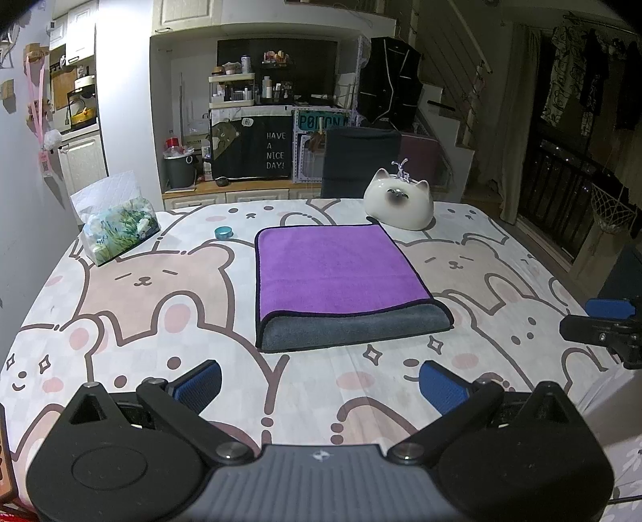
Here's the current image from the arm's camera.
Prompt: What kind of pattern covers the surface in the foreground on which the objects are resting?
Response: Cartoon animals

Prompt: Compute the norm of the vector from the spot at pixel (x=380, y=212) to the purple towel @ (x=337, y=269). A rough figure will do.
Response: Approximately 9 inches.

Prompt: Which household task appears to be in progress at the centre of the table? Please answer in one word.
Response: Folding

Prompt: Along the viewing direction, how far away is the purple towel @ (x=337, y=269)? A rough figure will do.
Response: Approximately 21 inches.

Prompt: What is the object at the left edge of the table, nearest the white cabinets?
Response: A packet of tissues

